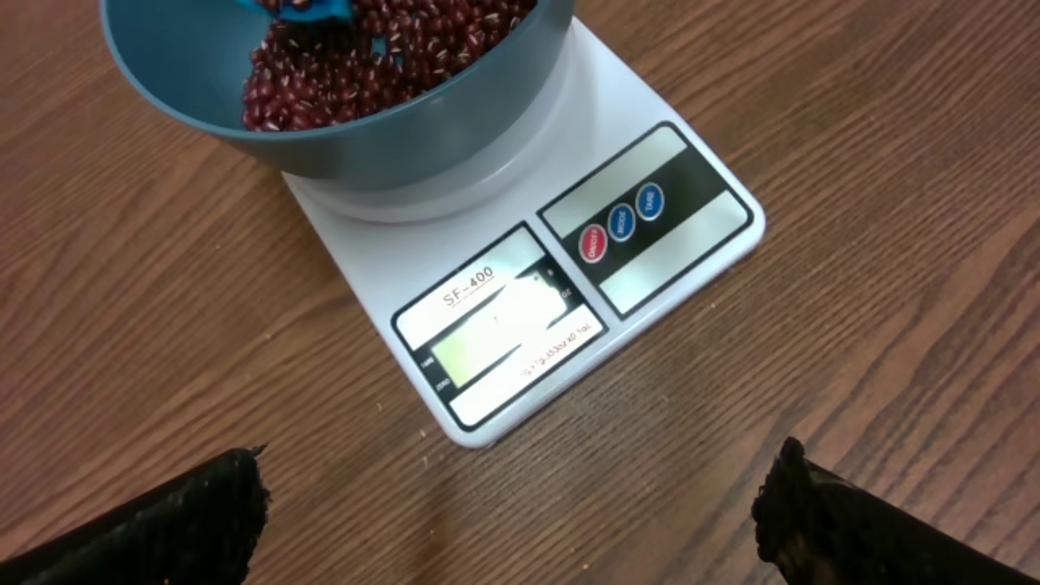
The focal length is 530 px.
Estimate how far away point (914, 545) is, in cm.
6.4
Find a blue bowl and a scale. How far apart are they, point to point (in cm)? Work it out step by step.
Blue bowl: pixel (182, 41), depth ≈ 19.7 cm
Scale: pixel (517, 260), depth ≈ 21.1 cm
Offset in the image plane ≈ 15.1 cm
Depth offset = 21.1 - 19.7 = 1.4 cm
Distance = √(offset in the image plane² + depth offset²) = √(15.1² + 1.4²) = 15.2 cm
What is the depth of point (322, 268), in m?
0.246
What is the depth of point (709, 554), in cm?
18.6
